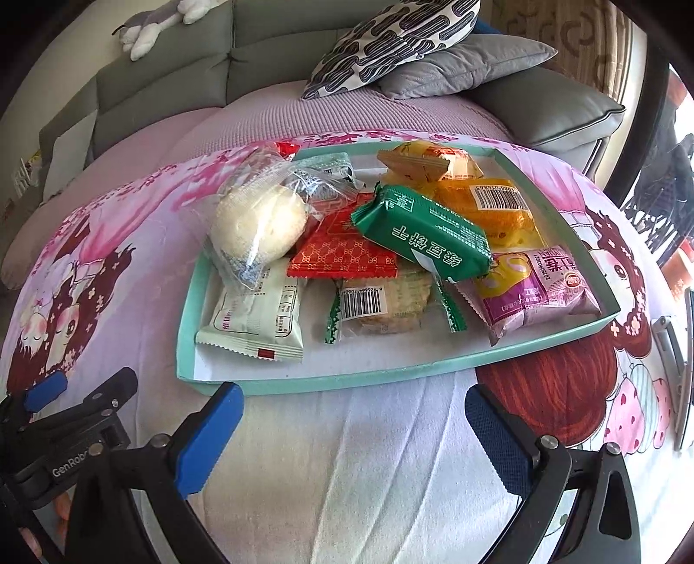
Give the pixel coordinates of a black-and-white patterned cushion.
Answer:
(390, 44)

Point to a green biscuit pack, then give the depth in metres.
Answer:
(425,231), 0.126 metres

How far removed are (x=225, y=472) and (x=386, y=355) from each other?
114 mm

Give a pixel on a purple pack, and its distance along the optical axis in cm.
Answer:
[533, 290], 12.9 cm

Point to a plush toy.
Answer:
(156, 26)

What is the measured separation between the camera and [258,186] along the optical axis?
0.418 ft

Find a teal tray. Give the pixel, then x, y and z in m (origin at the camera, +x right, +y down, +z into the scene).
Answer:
[347,383], at (-0.002, 0.038, 0.128)

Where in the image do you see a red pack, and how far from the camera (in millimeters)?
[342, 251], 149 millimeters

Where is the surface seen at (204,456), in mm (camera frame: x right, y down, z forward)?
(-49, 50, 69)

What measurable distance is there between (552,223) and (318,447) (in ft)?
0.85

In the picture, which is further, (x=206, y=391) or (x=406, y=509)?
(x=206, y=391)

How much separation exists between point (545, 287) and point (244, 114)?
58.1 cm

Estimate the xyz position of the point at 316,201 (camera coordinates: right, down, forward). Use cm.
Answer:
(-2.1, -6.3, 15.1)

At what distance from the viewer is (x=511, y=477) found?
62mm

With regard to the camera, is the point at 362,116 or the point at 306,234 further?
the point at 362,116

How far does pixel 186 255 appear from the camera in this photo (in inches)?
7.97

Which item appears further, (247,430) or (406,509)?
(247,430)

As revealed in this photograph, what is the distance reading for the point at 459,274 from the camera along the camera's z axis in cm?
13.8

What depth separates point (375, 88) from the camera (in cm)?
41.2

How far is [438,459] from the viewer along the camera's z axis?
0.12 meters

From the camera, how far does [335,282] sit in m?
0.17

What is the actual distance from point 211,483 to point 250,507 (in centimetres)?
2.7

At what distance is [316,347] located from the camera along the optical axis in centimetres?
15.2
